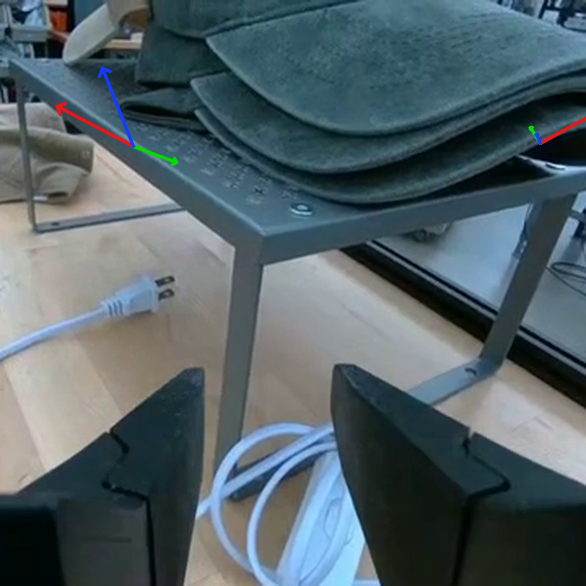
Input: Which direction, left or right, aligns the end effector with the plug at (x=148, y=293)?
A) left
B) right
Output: A
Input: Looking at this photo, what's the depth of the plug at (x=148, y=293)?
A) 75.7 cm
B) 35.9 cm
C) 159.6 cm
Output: B
